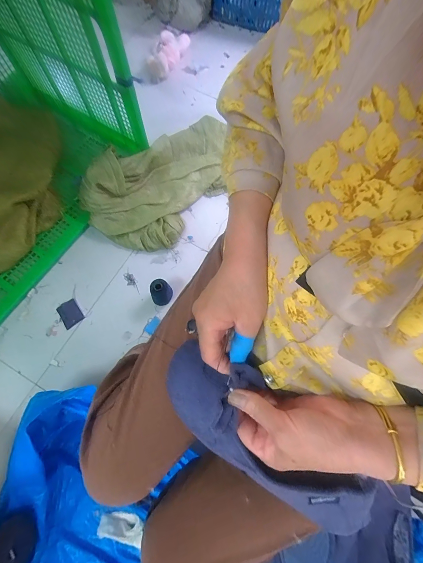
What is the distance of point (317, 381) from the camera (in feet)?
0.891

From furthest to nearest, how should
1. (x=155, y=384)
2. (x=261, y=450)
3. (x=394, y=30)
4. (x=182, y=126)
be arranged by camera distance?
(x=182, y=126)
(x=155, y=384)
(x=261, y=450)
(x=394, y=30)

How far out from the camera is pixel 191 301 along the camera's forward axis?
0.373 meters

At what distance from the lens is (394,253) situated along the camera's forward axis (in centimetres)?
15.3

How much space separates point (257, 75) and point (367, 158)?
21.2 centimetres

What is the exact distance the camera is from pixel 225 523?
0.299 metres

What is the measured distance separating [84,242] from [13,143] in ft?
1.466

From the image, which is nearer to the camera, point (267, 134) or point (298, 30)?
point (298, 30)

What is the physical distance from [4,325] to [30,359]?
0.454 feet

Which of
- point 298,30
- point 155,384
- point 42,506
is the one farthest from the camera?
point 42,506

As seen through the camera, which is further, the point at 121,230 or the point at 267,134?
the point at 121,230

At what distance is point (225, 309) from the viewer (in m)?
0.250

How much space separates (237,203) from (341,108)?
138mm

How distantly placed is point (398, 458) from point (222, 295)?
19.2cm

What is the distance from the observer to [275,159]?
0.937ft

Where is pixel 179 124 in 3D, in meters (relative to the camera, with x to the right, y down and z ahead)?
(-0.142, -0.689, 1.175)

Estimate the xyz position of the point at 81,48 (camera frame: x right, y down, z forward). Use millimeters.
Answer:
(-363, -652, 749)

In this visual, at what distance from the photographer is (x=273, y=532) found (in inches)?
11.48

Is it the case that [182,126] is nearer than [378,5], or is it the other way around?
[378,5]

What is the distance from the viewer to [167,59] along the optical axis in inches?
44.34

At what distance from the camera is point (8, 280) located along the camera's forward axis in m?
0.845

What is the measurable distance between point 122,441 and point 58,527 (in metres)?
0.626

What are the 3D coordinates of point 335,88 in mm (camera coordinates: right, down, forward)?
(77, -120, 166)
